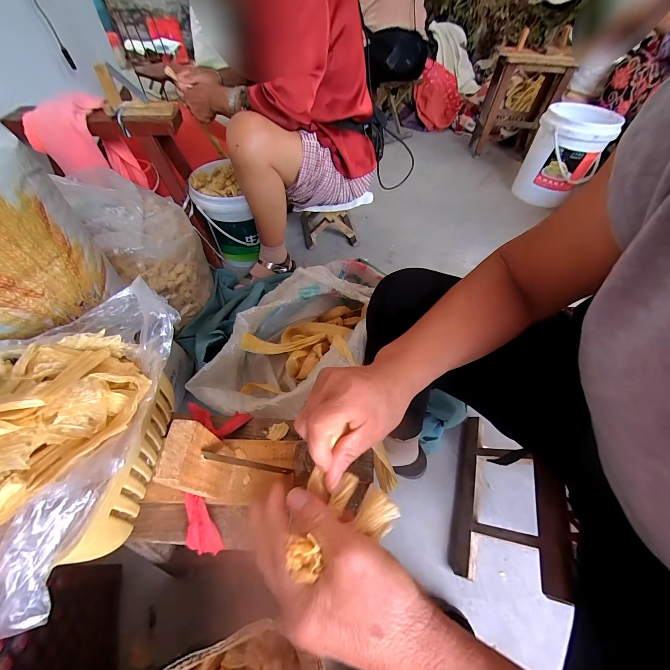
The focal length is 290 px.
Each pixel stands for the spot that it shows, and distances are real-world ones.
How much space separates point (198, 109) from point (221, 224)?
280mm

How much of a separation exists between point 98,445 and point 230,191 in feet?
2.816

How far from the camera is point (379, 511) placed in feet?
0.691

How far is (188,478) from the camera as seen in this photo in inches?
8.31

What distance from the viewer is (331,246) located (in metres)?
1.103

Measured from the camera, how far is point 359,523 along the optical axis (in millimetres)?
213

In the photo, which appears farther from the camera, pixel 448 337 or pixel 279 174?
pixel 279 174

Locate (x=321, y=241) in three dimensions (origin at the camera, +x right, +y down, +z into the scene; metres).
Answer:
(-0.050, -0.355, 1.103)

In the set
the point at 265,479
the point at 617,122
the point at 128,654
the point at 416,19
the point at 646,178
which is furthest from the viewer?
the point at 416,19

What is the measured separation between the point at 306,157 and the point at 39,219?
0.566 m

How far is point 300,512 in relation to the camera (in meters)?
0.203

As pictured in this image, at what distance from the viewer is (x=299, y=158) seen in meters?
0.721

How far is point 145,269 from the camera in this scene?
0.648m

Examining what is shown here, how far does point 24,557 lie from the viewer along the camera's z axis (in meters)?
0.168

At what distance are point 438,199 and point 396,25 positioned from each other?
81.6cm

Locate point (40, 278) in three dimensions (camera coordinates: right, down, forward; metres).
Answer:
(-0.364, -0.070, 0.359)

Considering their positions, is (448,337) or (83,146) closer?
(448,337)

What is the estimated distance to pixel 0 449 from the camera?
20.5 centimetres

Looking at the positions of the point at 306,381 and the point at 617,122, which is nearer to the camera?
the point at 306,381

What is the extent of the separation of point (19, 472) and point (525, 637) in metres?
0.742

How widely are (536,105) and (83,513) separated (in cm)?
232.2

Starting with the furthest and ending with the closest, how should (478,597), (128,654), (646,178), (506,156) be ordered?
(506,156), (478,597), (128,654), (646,178)

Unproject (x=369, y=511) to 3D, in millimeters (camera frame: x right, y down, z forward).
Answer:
(26, 130, 213)
